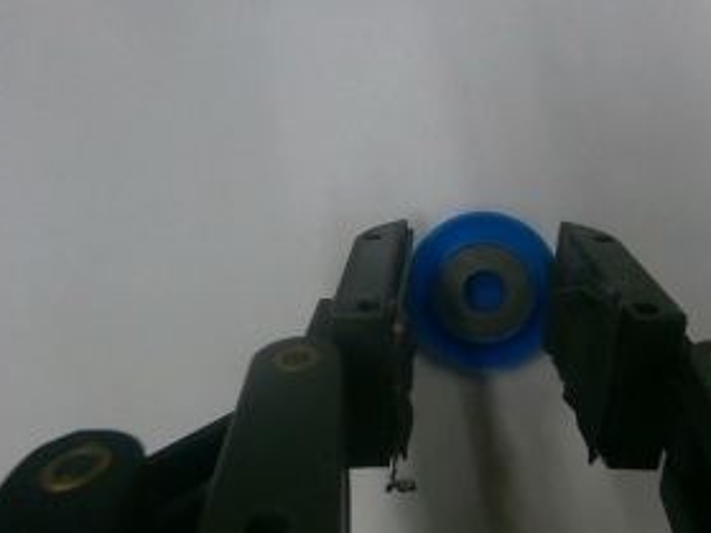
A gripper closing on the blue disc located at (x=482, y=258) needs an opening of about 0.02 m.
